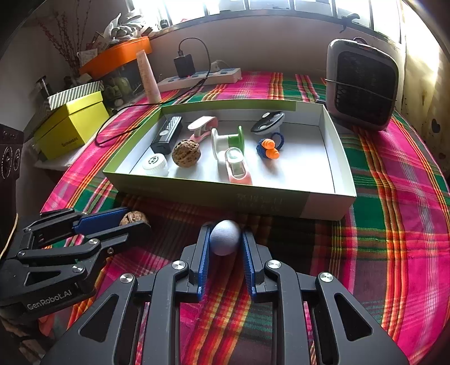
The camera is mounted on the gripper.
Operator: Of two statements, 'the yellow box near (85, 122) is left of the centre' and 'the yellow box near (85, 122) is right of the centre', which is true, the second or the first?
Robot: the first
Operator: Suppose another picture is butted against this photo's left edge. Is the yellow box near (85, 122) nearer that shared border than the opposite edge?
Robot: yes
